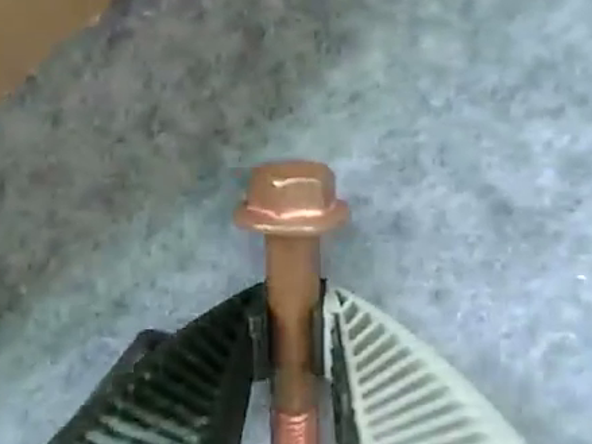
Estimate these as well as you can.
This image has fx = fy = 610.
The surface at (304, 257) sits 114 millimetres from the camera.
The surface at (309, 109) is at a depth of 124 millimetres.
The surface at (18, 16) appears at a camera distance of 103 millimetres.
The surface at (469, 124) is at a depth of 121 millimetres.
